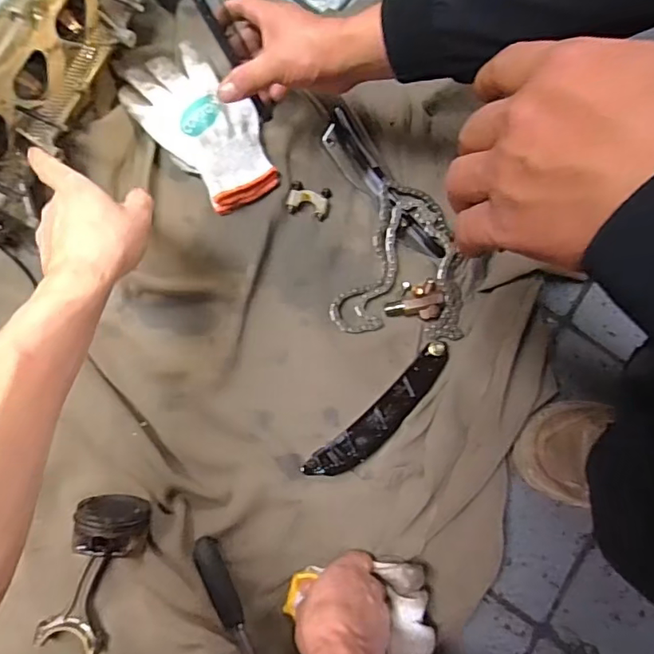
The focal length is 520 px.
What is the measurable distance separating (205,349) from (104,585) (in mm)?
256

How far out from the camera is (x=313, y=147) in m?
0.622

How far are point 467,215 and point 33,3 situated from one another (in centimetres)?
44.2

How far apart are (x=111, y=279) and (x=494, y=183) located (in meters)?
0.272

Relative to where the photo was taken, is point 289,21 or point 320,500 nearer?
point 289,21

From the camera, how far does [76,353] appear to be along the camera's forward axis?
13.77 inches

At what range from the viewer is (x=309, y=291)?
0.600 m

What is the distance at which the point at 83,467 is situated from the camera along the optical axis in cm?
53.5

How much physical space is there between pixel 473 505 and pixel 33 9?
2.088 ft

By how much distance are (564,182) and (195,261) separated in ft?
1.552

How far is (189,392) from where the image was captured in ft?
1.854

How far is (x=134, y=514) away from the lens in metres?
0.498

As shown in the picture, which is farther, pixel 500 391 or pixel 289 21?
pixel 500 391

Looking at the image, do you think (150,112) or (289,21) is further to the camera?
(150,112)

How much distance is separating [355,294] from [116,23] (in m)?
0.389

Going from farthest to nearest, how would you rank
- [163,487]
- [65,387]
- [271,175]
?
[271,175], [163,487], [65,387]

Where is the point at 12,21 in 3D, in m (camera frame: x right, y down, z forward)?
(-0.270, -0.263, 0.448)

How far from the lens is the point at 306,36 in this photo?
44.7 centimetres

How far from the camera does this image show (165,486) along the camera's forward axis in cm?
54.3

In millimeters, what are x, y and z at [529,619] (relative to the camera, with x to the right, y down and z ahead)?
(217, 314, 560)

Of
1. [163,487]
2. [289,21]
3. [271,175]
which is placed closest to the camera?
[289,21]

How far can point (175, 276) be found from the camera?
1.965 feet

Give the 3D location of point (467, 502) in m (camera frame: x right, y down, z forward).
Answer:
(0.152, 0.189, 0.563)
